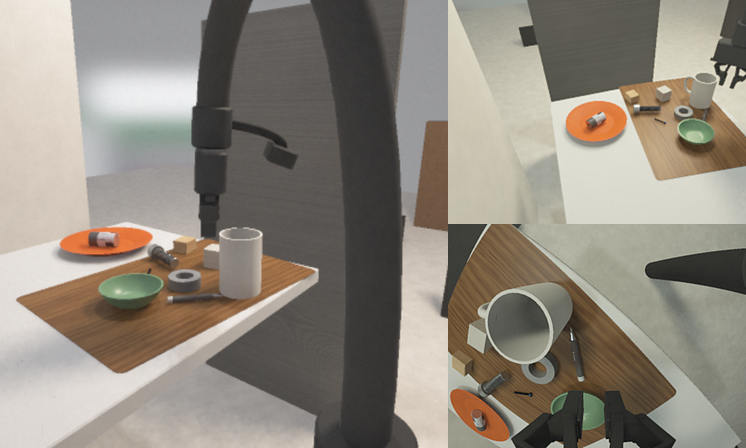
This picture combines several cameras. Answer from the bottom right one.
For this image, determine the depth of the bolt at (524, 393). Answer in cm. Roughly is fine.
28 cm

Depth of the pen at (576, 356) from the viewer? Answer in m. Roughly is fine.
0.24 m

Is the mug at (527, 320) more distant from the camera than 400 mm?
no

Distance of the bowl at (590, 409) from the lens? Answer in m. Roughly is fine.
0.29 m

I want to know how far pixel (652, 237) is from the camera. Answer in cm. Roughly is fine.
72 cm

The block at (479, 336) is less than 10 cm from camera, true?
no

